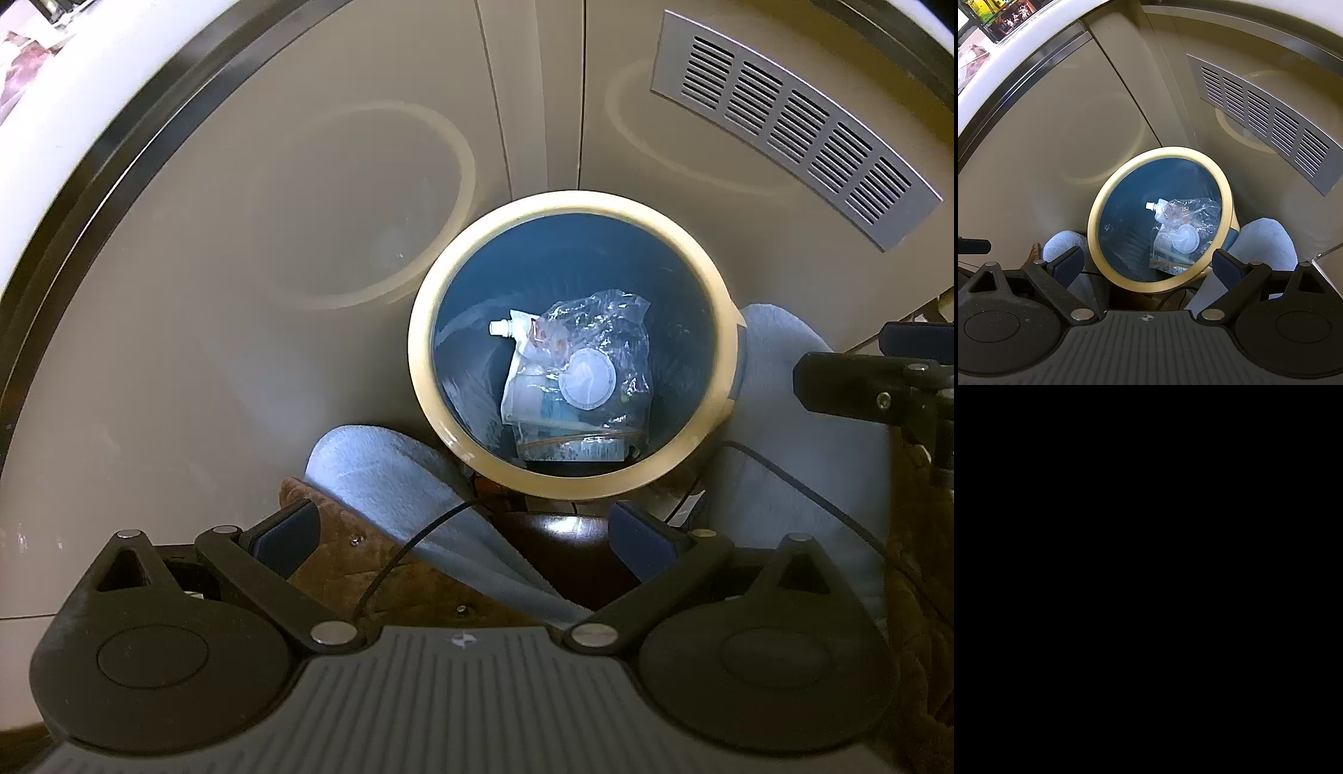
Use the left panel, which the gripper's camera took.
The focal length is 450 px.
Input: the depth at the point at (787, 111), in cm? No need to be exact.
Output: 19 centimetres
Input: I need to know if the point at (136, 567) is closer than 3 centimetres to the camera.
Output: no
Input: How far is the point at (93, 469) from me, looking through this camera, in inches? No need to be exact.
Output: 8 inches
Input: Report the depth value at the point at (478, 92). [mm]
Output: 282 millimetres
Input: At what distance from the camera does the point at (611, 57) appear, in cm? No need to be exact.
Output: 26 centimetres
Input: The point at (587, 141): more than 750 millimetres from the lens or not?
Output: no
